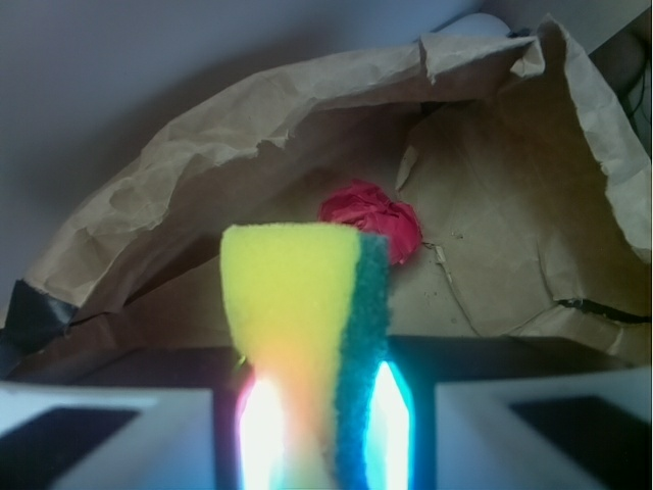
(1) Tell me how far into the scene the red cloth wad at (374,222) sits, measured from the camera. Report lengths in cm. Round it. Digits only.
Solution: 19
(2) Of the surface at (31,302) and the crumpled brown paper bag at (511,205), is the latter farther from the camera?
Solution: Yes.
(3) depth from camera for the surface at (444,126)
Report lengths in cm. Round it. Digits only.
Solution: 24
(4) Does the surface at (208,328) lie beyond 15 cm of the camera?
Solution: Yes.
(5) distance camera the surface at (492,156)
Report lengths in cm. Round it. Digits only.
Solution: 23
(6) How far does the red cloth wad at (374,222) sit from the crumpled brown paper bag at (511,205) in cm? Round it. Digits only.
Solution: 12
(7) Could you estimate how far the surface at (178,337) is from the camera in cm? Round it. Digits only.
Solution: 23
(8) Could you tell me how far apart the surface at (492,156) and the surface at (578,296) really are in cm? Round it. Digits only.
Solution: 11
